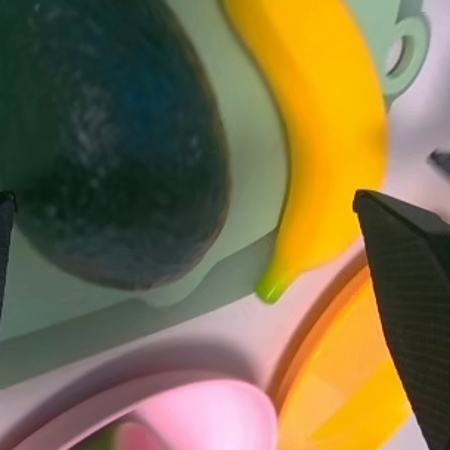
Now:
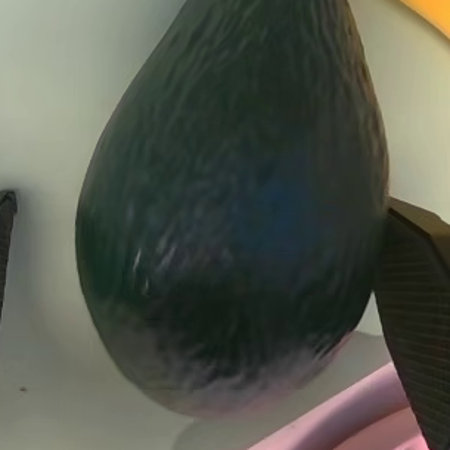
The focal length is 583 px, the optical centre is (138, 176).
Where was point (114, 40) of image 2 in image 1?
out of view
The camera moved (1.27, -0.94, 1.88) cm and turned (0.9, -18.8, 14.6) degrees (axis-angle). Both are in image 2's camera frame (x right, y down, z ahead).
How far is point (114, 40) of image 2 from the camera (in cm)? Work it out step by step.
Match in image 1: out of view, so can't triangulate
Estimated depth ≈ 12.8 cm
